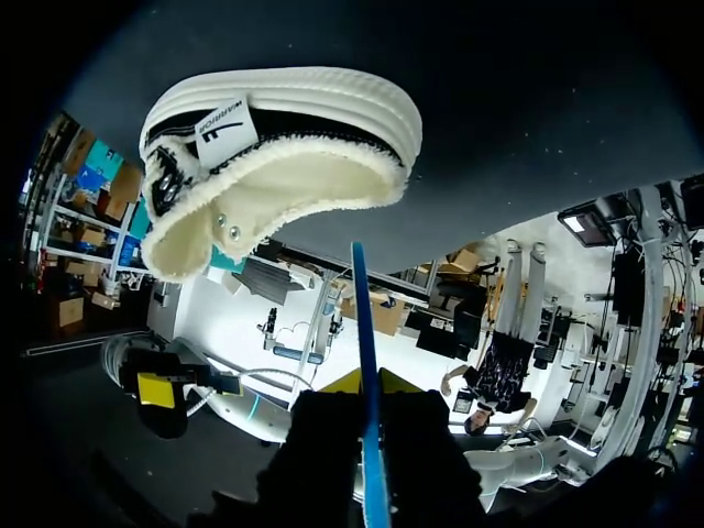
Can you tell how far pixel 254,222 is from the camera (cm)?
14.9 cm
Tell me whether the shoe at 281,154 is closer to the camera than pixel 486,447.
Yes
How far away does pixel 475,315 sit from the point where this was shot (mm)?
2146 mm
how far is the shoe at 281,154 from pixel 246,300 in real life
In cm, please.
369.6 cm
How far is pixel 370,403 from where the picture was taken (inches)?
3.3 in
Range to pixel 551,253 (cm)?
155.2 cm
